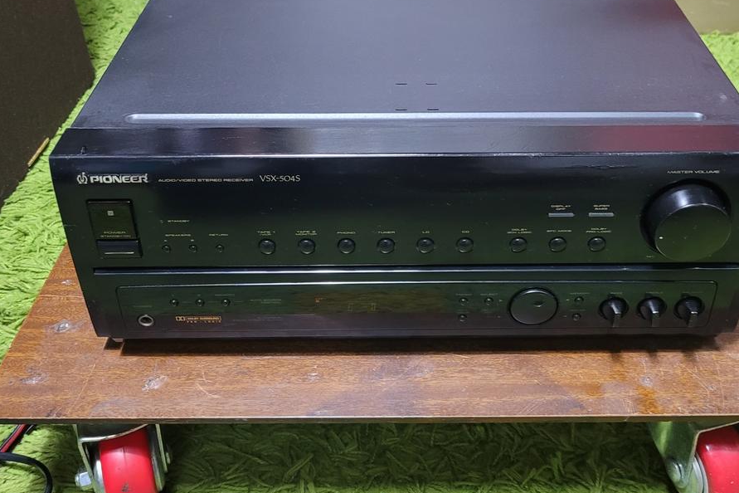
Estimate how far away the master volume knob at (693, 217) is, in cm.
47.4
